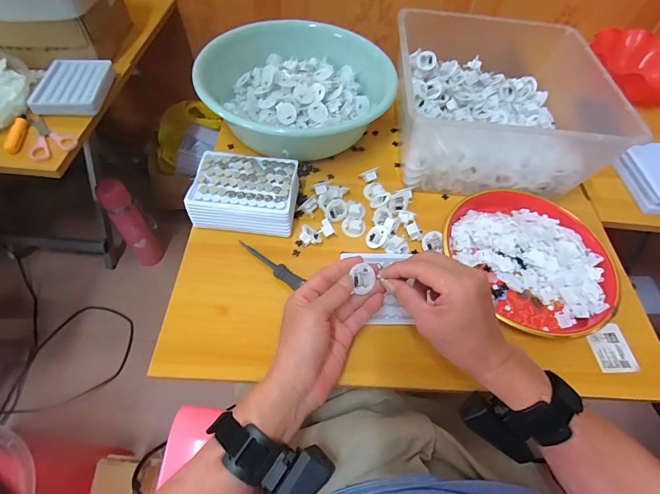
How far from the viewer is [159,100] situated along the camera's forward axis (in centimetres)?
97.8

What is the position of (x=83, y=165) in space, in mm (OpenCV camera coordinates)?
(-549, -181, 783)

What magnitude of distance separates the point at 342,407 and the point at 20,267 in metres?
0.909

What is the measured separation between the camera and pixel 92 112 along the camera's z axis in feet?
1.776

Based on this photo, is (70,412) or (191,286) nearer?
(191,286)

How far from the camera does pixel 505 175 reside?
19.78 inches

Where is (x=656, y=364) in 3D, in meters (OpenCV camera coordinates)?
(0.379, 0.136, 0.408)

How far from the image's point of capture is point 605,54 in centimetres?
69.2

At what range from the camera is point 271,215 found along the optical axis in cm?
43.7

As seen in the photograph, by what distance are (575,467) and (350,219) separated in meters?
0.342

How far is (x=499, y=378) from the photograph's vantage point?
0.312m

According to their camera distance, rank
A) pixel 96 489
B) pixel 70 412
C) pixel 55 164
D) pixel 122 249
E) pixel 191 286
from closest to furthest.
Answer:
pixel 191 286 → pixel 55 164 → pixel 96 489 → pixel 70 412 → pixel 122 249

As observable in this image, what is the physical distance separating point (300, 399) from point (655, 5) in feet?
3.297

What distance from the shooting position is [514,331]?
1.333 feet

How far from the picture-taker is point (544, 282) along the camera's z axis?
44.8 cm

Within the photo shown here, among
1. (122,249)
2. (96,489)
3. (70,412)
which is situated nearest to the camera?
(96,489)

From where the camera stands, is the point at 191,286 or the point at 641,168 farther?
the point at 641,168

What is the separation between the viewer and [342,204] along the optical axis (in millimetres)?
486

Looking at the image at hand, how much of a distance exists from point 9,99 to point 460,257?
68.6cm

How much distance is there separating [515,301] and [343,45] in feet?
1.519

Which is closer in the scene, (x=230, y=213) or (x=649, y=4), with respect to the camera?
(x=230, y=213)

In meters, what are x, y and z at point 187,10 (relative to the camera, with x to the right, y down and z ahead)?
(-0.320, -0.530, 0.790)

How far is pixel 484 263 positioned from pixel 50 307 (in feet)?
3.159
